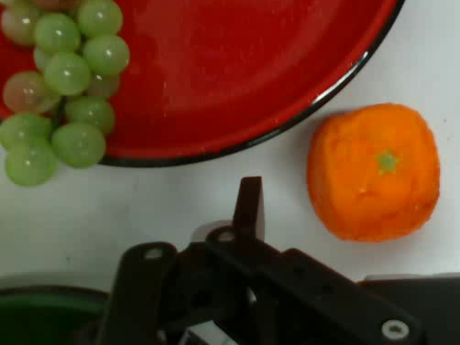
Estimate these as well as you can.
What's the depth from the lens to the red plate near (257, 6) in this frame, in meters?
0.268 meters
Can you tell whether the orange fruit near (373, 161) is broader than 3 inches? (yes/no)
No
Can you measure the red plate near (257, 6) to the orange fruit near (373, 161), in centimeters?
10.2 centimeters
